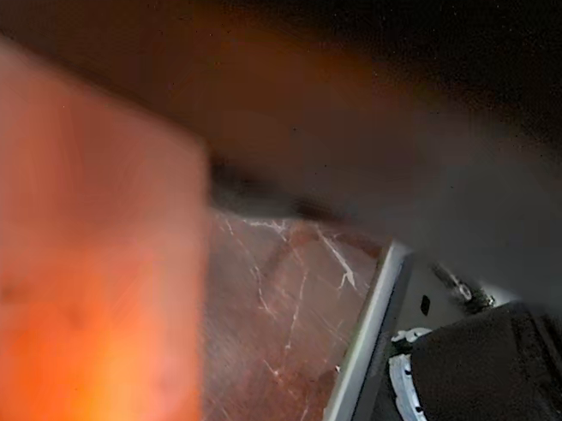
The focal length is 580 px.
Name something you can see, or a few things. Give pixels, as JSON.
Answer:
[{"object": "pinkish cap", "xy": [73, 249]}]

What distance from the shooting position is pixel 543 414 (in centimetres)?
28.5

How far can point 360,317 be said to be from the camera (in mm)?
352

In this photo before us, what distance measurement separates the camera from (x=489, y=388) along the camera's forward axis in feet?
0.971

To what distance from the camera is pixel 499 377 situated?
11.57 inches

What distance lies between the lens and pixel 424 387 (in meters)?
0.313
